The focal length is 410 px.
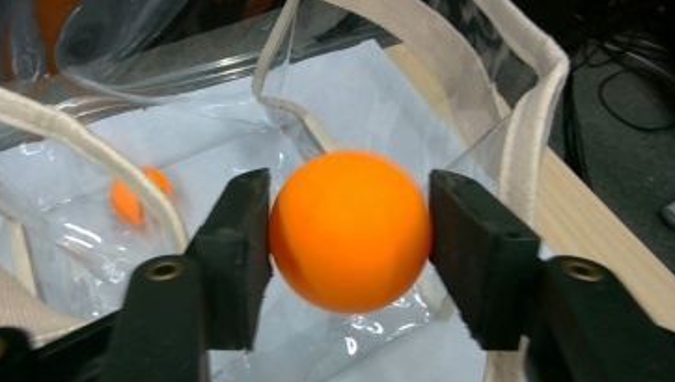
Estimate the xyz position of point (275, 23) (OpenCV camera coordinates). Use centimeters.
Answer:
(-4.4, -11.9, 28.0)

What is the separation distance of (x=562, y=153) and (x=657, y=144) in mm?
330

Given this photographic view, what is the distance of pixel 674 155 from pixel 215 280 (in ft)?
5.266

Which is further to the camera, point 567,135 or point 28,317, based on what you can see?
point 567,135

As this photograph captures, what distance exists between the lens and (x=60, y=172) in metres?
0.306

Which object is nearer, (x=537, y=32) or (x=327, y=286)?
(x=327, y=286)

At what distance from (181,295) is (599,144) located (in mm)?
1476

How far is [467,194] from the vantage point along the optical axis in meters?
0.087

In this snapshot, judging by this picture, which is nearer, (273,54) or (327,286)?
(327,286)

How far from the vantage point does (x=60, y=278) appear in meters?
0.266

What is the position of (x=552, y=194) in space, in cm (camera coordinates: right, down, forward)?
(19.8, 0.3, 38.2)

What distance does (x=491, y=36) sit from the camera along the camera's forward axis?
172 millimetres

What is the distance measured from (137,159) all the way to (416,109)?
0.253 metres

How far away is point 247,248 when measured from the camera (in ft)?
0.236

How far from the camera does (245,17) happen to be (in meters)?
0.258

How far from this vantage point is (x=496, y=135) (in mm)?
129

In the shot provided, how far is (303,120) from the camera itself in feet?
1.169

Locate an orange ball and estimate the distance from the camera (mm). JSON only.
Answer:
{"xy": [349, 230], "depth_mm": 81}
